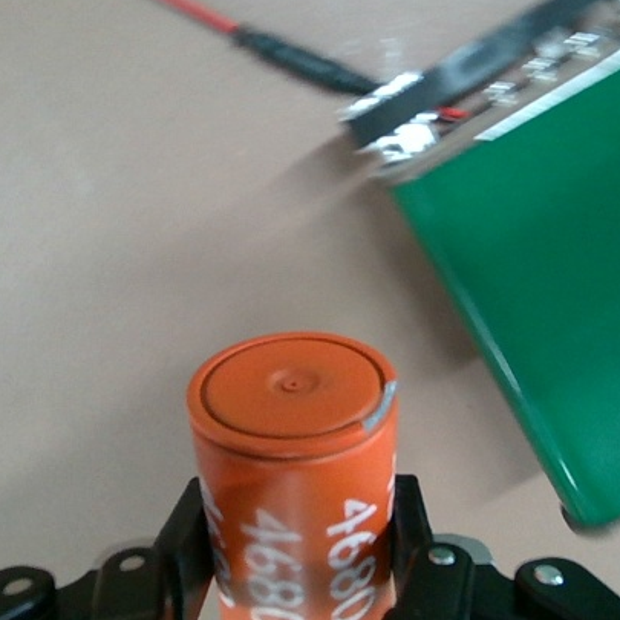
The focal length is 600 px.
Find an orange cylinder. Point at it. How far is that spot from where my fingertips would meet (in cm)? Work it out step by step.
Where the fingertips would meet: at (304, 507), depth: about 16.4 cm
Orange cylinder: at (294, 411), depth: about 12.2 cm
Ahead = object depth - fingertip depth = 12.2 - 16.4 = -4.2 cm
Right of the fingertips: about 0.1 cm
Down from the fingertips: about -3.6 cm
Distance = sqrt(ahead^2 + right^2 + down^2) = sqrt((-4.2)^2 + 0.1^2 + (-3.6)^2) = 5.5 cm
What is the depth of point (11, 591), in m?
0.104
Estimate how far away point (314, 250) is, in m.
0.253
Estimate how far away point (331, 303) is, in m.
0.260
